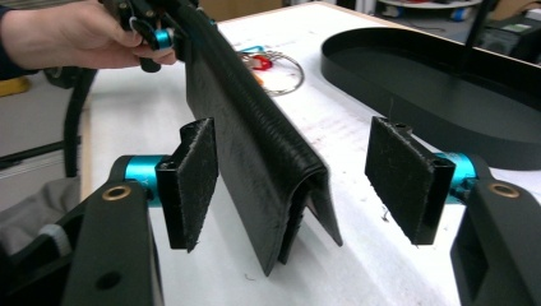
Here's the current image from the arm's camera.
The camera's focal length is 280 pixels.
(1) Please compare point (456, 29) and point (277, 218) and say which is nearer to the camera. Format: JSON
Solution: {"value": "point (277, 218)"}
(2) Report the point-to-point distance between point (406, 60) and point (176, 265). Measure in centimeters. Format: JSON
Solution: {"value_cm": 38.9}
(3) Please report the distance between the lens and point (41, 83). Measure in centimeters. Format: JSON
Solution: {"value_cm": 206.6}
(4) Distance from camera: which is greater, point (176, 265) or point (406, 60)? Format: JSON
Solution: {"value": "point (406, 60)"}
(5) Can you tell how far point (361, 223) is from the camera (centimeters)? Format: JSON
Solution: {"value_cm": 19.7}
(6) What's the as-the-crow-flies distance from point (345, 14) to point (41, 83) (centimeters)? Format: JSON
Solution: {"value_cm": 240.2}
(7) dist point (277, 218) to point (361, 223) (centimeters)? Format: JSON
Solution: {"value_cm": 8.9}
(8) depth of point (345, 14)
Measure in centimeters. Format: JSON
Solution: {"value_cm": 58.4}
